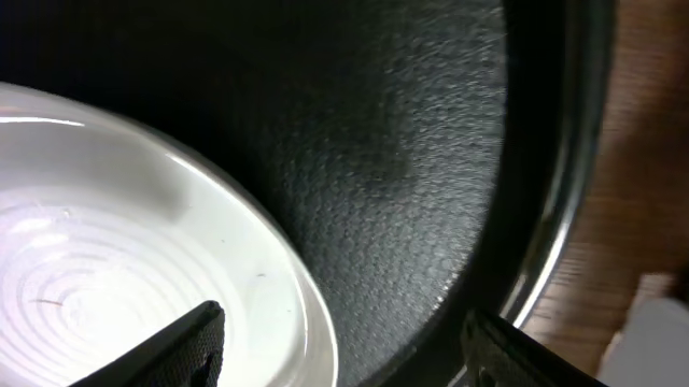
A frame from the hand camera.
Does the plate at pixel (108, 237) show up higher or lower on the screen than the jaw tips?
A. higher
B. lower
A. higher
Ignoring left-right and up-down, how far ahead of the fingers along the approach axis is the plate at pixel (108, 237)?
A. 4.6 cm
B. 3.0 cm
B. 3.0 cm
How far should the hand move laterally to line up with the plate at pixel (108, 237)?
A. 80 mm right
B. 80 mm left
B. 80 mm left
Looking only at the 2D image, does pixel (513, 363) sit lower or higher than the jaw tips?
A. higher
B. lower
B. lower
